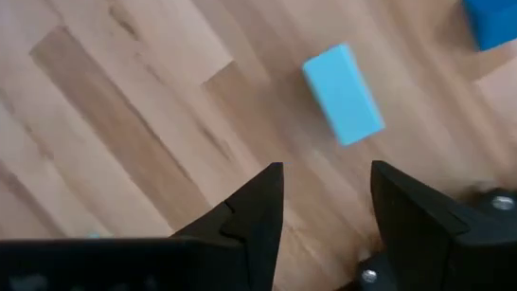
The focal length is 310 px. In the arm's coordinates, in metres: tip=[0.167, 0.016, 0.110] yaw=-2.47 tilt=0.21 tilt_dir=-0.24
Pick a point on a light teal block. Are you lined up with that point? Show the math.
Light teal block: at (343, 93)
Going straight down, the gripper lands at: (337, 122)
Error right in the picture ≈ 0.003 m
Error up in the picture ≈ 0.020 m
Picture right, in the arm's axes = (cos(yaw), sin(yaw)) = (cos(-2.47), sin(-2.47)) = (-0.783, -0.622)
Picture up, in the arm's axes = (-sin(yaw), cos(yaw)) = (0.622, -0.783)
Move = error right × picture right + error up × picture up = 0.003 × (-0.783, -0.622) + 0.020 × (0.622, -0.783) = (0.010, -0.018) m
Goal = tip + move = (0.167, 0.016) + (0.010, -0.018) = (0.177, -0.002) m
Length of the move = √(0.010² + (-0.018)²) = 0.021 m
Lined up (within 0.02 m)? 0.021 ≥ 0.02, so no
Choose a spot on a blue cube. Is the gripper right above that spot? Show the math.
Blue cube: at (497, 12)
Going straight down, the gripper lands at: (337, 122)
Error right in the picture ≈ 0.098 m
Error up in the picture ≈ 0.070 m
Picture right, in the arm's axes = (cos(yaw), sin(yaw)) = (cos(-2.47), sin(-2.47)) = (-0.783, -0.622)
Picture up, in the arm's axes = (-sin(yaw), cos(yaw)) = (0.622, -0.783)
Move = error right × picture right + error up × picture up = 0.098 × (-0.783, -0.622) + 0.070 × (0.622, -0.783) = (-0.033, -0.116) m
Goal = tip + move = (0.167, 0.016) + (-0.033, -0.116) = (0.134, -0.100) m
Length of the move = √((-0.033)² + (-0.116)²) = 0.121 m
Lined up (within 0.02 m)? 0.121 ≥ 0.02, so no
